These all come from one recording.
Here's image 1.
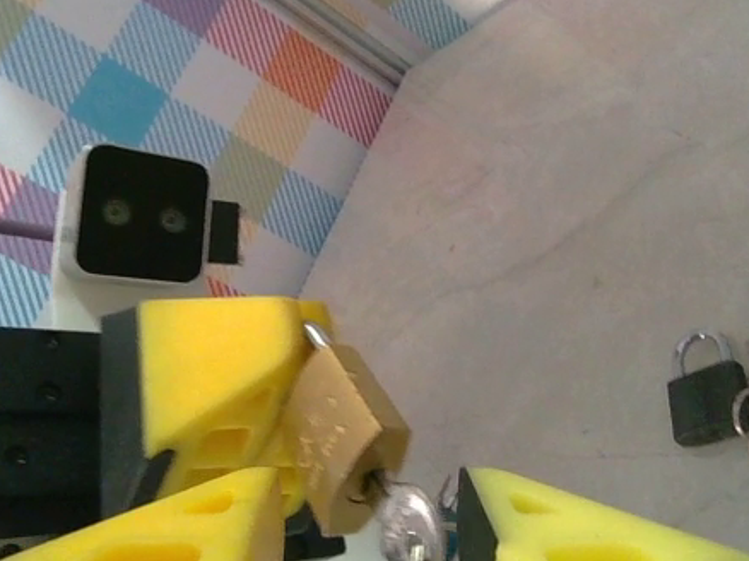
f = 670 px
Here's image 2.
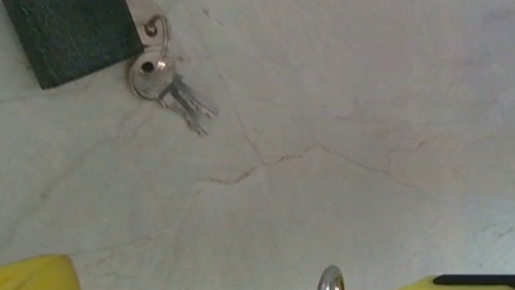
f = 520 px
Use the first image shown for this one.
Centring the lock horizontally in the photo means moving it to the left.
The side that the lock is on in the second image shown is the left.
